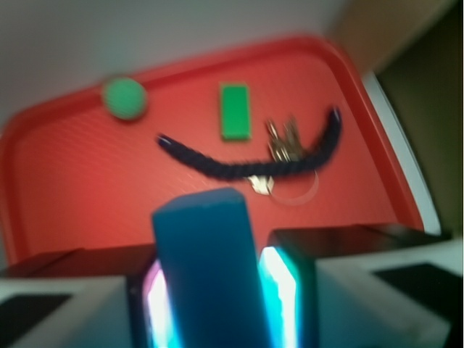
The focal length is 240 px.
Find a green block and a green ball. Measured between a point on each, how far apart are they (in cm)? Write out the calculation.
Green block: at (235, 123), depth ≈ 25.2 cm
Green ball: at (125, 96), depth ≈ 23.6 cm
Gap in the image plane ≈ 11.5 cm
Depth gap = 25.2 − 23.6 = 1.6 cm
Total distance = √(gap in the image plane² + depth gap²) = √(11.5² + 1.6²) = 11.6 cm
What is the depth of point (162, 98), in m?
0.263
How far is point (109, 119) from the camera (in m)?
0.255
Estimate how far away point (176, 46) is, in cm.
24.7
